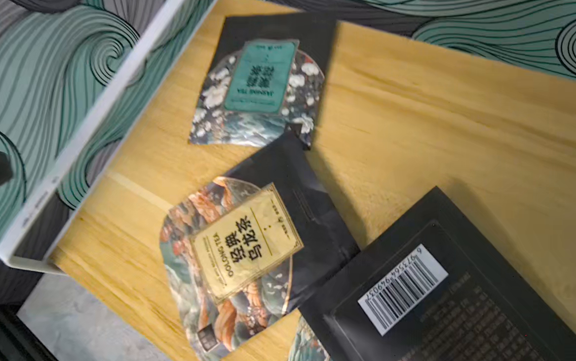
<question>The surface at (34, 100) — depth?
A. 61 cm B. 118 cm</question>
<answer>A</answer>
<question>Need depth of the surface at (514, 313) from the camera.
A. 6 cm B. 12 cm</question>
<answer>B</answer>
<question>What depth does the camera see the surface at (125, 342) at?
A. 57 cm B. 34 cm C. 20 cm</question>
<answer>A</answer>
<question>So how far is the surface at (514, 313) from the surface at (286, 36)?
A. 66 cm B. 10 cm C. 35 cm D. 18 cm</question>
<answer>D</answer>
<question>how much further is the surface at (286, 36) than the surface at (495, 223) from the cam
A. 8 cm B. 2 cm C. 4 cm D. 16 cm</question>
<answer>A</answer>
